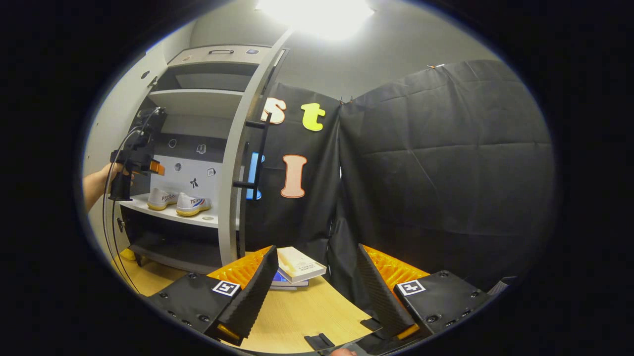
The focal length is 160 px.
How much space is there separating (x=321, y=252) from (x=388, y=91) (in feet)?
4.53

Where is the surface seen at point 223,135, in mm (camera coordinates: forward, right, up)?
(605, -430, 238)

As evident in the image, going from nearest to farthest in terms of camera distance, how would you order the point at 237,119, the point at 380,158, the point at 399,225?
1. the point at 237,119
2. the point at 399,225
3. the point at 380,158

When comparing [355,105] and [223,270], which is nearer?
[223,270]

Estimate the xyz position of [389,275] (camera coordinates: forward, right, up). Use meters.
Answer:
(0.088, 0.052, -0.078)

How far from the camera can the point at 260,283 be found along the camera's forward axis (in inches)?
3.40

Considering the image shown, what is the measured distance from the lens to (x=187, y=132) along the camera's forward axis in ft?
1.70

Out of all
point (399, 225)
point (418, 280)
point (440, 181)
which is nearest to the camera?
point (418, 280)

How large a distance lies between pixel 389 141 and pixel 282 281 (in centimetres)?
92.6

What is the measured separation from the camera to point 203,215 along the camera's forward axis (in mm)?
418

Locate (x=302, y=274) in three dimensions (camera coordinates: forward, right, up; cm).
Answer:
(52.8, -6.2, -42.2)

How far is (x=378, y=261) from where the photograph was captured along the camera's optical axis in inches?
4.33

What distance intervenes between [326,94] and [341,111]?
0.23 metres

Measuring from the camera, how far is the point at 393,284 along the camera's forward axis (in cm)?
7.6

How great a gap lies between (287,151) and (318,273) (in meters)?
0.86

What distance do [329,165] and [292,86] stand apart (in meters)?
0.80

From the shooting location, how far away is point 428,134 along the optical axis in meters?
0.58

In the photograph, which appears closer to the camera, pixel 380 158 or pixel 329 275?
pixel 380 158

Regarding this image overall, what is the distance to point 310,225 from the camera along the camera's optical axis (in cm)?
113.2

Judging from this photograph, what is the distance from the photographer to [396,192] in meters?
0.73

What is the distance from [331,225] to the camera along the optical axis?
115.9cm

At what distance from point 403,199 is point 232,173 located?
74.4 cm

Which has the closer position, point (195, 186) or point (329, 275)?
point (195, 186)
